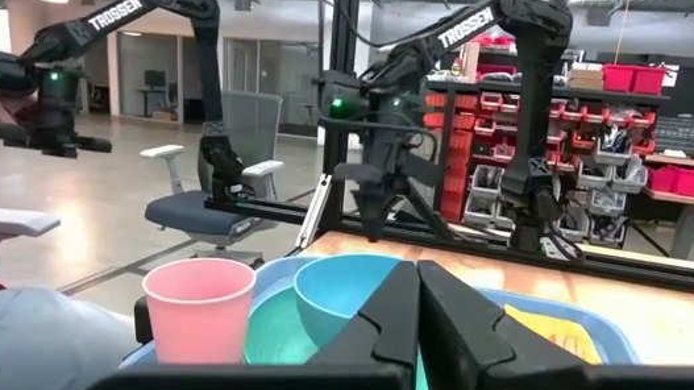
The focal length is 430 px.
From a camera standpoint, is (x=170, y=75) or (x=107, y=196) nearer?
(x=107, y=196)

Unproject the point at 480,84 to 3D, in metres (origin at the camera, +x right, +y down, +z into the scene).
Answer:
(0.734, -0.606, 2.323)

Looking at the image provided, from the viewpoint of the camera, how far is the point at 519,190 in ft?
2.258

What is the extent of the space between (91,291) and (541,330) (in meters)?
2.186

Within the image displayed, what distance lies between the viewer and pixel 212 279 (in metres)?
0.366

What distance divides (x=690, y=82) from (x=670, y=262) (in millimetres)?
3706

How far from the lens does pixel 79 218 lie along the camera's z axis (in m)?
3.073

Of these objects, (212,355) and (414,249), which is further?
(414,249)

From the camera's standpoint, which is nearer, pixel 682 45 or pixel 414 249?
pixel 414 249

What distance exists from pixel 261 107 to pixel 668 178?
199.9 centimetres

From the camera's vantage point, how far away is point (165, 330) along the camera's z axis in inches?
12.24

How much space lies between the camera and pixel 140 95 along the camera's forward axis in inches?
193.27

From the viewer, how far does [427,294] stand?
0.085m

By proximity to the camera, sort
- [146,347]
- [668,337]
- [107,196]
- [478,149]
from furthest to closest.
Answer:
[107,196] > [478,149] > [668,337] > [146,347]

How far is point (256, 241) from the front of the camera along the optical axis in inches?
100.44

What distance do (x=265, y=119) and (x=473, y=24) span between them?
176.9 centimetres

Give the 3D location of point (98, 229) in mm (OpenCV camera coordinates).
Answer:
(-1639, 231, 2898)

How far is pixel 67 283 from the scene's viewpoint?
2.163 meters

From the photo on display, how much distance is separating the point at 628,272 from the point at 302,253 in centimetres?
52.5

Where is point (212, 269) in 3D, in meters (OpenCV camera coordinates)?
(-0.113, 0.063, 0.368)

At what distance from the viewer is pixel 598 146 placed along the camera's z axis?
75.91 inches

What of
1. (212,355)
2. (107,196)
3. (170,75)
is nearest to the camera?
(212,355)

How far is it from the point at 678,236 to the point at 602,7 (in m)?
2.861
